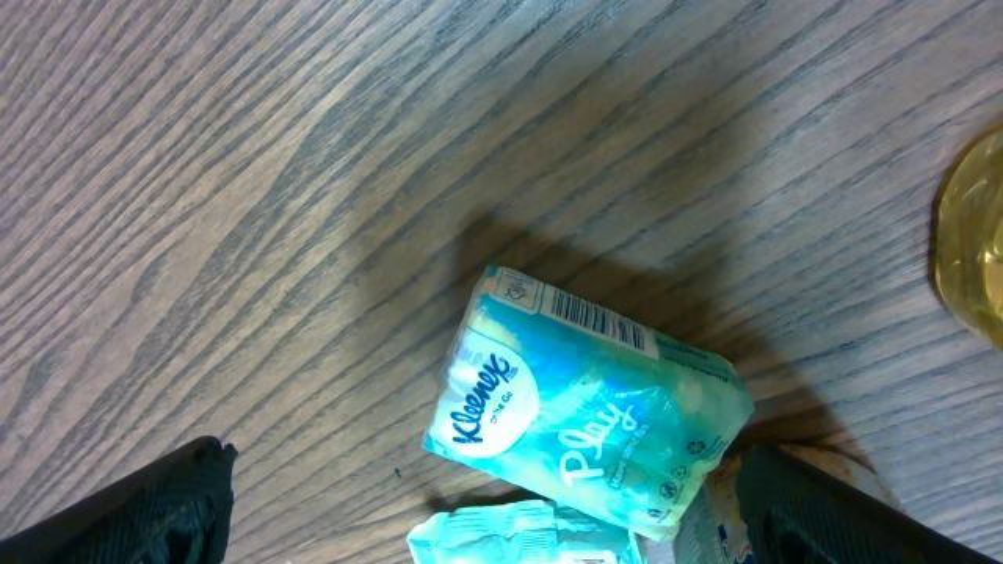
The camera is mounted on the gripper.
is the mint-green crinkled plastic packet at (590, 409) over 4.2 centimeters wide
True or false? -> true
Depth to the mint-green crinkled plastic packet at (590, 409), please. (in centimetres) -> 12.7 centimeters
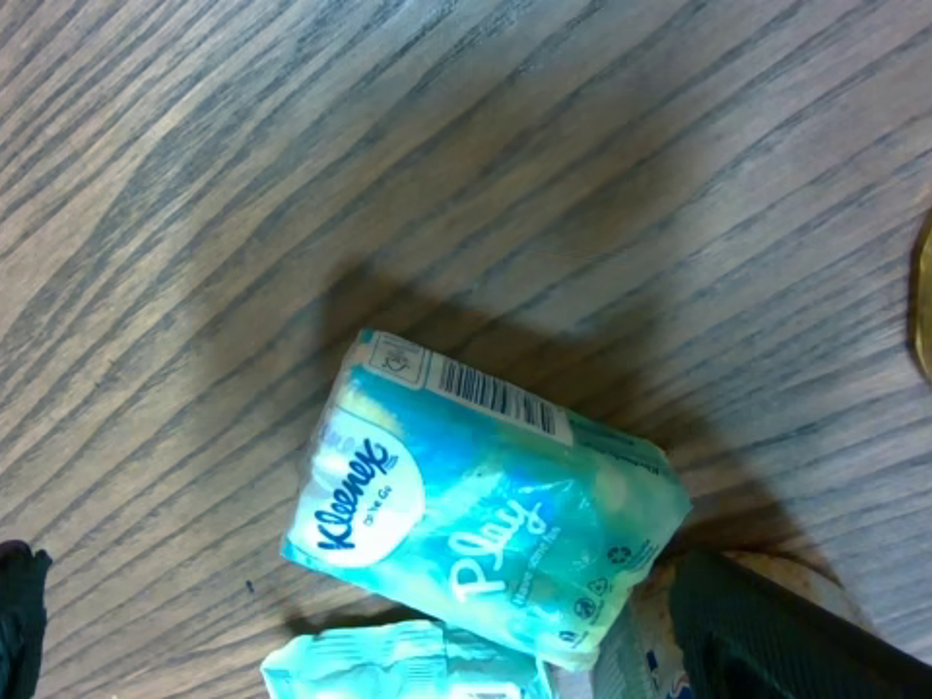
Depth to the mint-green crinkled plastic packet at (488, 507), please. (in centimetres) -> 12.7 centimeters
